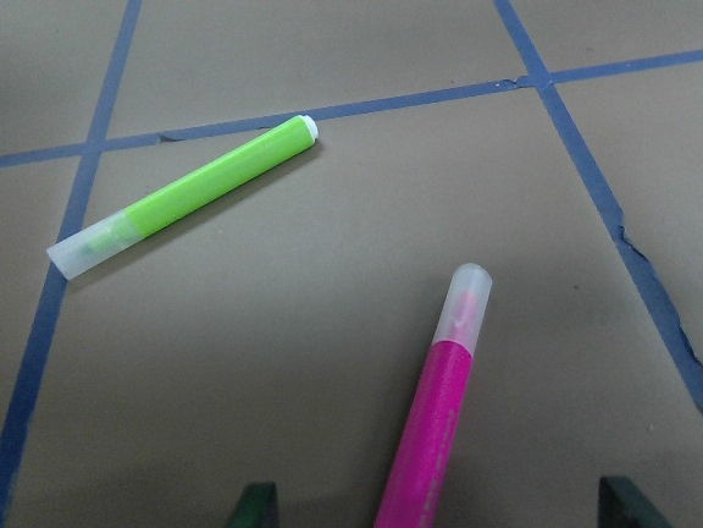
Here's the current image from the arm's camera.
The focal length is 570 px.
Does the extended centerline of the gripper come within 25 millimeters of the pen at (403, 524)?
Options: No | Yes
Yes
